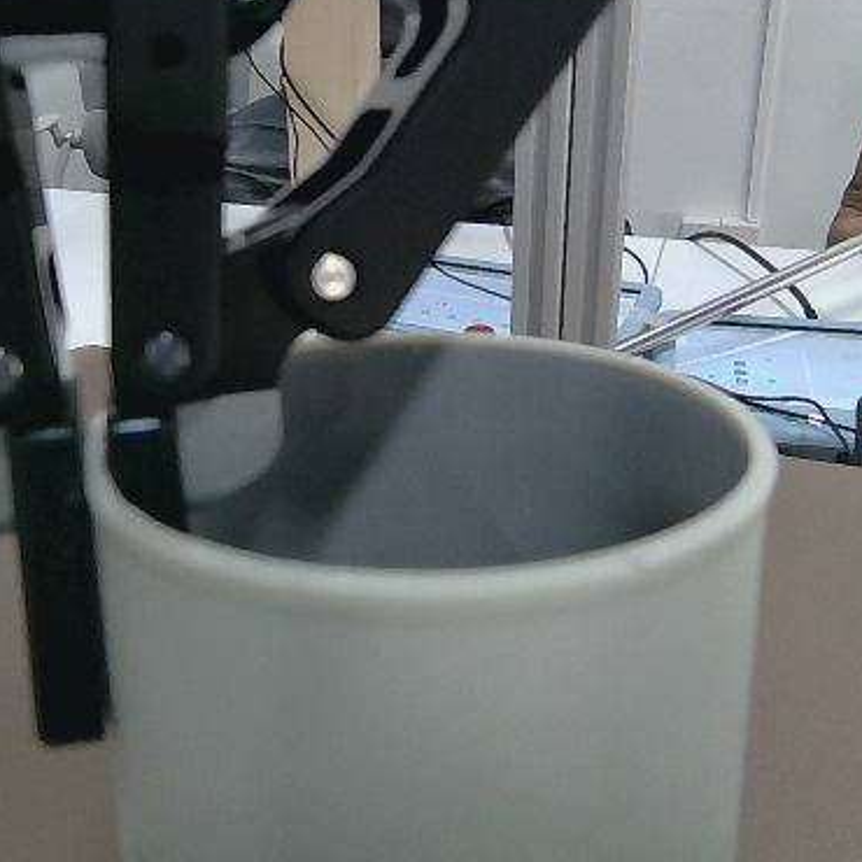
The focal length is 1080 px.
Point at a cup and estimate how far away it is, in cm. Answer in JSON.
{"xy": [455, 634], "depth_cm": 9.3}
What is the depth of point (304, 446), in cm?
16.3
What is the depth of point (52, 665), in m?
0.119
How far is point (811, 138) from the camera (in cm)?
239.4
